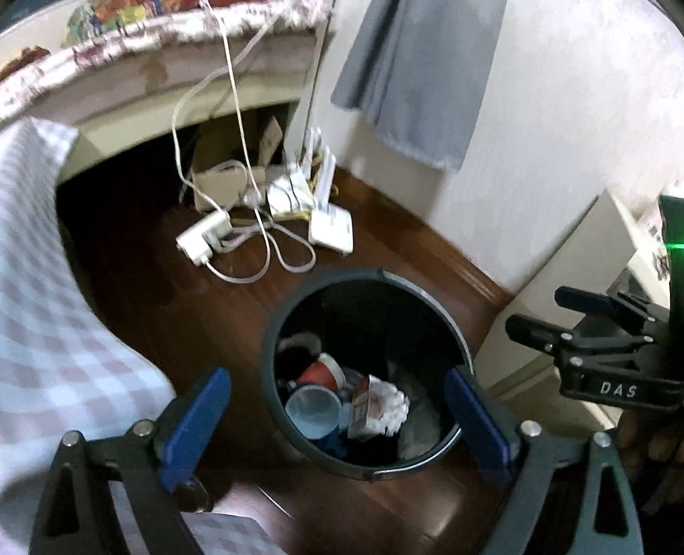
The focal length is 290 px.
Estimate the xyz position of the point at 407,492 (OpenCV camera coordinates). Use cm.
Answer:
(12.1, 38.3, 40.2)

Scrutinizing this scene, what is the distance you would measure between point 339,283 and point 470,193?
46.0cm

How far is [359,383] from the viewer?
0.489m

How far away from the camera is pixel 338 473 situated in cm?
21.3

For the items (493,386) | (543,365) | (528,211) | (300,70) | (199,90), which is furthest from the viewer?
(300,70)

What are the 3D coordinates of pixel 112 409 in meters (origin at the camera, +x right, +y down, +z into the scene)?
(-0.104, 0.059, 0.089)

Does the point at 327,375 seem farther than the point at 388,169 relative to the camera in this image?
No

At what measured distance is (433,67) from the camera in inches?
13.82

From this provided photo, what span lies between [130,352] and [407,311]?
332 millimetres

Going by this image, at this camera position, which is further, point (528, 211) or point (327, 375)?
point (528, 211)

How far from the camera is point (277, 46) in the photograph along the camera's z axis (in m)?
0.512

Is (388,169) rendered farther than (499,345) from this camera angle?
Yes

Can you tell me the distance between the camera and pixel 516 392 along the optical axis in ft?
1.070

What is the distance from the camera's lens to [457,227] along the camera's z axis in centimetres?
69.2

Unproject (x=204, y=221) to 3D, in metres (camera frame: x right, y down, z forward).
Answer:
(-0.318, -0.133, 0.606)

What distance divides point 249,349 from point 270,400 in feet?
0.966

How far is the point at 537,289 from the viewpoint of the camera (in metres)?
0.528

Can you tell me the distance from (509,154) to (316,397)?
60.4cm

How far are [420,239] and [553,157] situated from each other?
16.68 inches

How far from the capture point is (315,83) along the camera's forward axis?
718mm

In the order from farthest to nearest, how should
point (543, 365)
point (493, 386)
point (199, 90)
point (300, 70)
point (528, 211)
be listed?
point (300, 70) → point (528, 211) → point (199, 90) → point (493, 386) → point (543, 365)

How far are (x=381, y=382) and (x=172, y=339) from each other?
1.326 feet

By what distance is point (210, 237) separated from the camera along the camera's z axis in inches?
23.75
